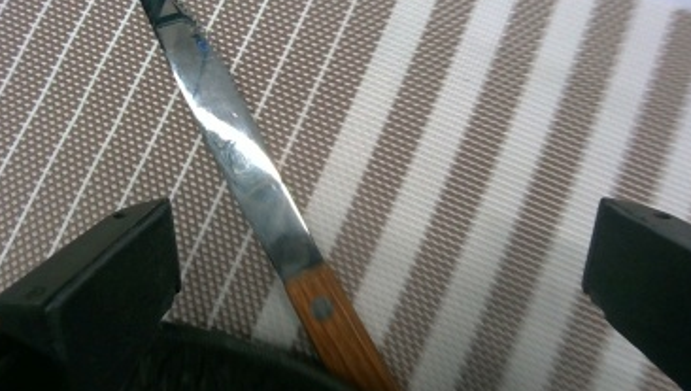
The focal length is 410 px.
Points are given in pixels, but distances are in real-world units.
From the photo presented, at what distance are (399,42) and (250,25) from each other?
0.150ft

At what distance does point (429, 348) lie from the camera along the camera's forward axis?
0.113m

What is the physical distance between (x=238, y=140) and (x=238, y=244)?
0.098 ft

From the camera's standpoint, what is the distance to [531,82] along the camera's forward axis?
12.1 centimetres

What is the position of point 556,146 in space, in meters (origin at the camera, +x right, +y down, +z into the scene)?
(0.061, -0.014, 0.119)

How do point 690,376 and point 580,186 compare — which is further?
point 580,186

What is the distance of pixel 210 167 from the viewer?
0.390 feet

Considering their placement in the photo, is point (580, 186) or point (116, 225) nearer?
point (116, 225)

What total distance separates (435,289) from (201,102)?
8.6cm

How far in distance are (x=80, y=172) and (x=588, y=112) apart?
15.0 cm

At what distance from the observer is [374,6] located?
4.90 inches

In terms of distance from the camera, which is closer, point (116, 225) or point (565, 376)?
point (116, 225)

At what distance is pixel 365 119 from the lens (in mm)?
120

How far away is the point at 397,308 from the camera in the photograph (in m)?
0.114

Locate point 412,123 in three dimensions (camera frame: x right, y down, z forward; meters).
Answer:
(0.020, -0.021, 0.120)

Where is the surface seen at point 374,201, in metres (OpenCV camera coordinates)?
(0.008, 0.002, 0.117)

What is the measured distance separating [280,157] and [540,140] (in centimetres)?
7.6

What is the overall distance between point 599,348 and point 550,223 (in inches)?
1.40

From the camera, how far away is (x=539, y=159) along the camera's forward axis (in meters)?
0.119

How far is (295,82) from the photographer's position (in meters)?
0.122

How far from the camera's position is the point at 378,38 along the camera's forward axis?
12.3 cm
